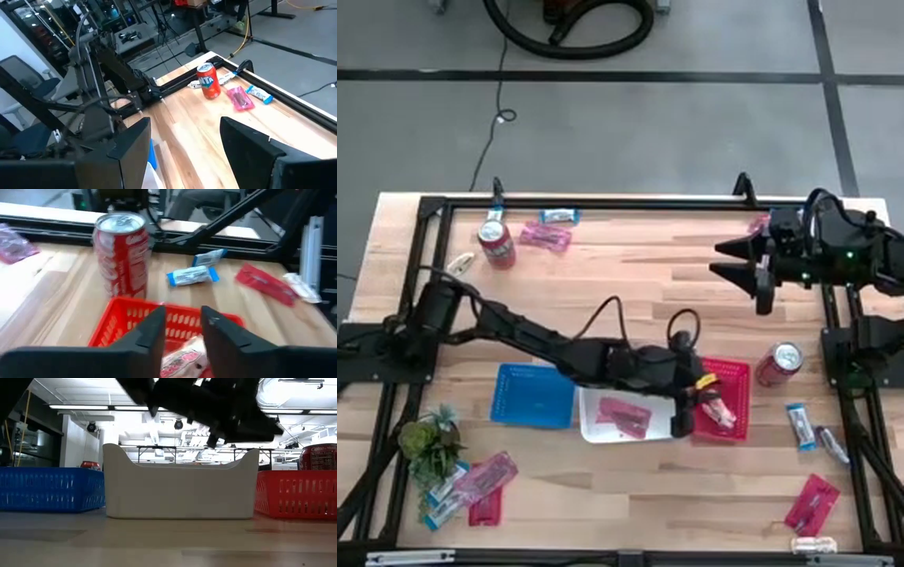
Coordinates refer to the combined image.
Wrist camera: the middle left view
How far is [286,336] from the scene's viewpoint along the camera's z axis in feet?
0.821

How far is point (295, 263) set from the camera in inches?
14.35

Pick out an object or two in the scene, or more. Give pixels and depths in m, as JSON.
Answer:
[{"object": "red tray", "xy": [124, 316], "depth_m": 0.206}, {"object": "red-and-white candy", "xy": [181, 360], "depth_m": 0.180}]

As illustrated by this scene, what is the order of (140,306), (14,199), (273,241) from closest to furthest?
(140,306), (273,241), (14,199)

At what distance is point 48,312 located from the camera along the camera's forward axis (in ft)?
0.787

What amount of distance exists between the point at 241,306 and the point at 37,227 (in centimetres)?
46.4

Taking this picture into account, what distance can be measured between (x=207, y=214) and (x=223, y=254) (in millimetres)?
1665

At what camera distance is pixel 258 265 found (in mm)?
377

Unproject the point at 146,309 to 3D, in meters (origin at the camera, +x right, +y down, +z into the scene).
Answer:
(-0.027, 0.028, 0.202)

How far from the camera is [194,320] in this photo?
0.203m

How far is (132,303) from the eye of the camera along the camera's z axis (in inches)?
7.81

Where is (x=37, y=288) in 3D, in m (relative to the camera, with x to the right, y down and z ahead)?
(-0.212, 0.005, 0.270)

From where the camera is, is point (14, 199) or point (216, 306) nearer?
point (216, 306)

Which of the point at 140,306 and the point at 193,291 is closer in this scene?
the point at 140,306

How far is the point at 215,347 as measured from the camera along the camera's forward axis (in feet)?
0.267

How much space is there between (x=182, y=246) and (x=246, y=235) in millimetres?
212

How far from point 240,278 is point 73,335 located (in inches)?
11.75

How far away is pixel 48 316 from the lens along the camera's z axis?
0.235m
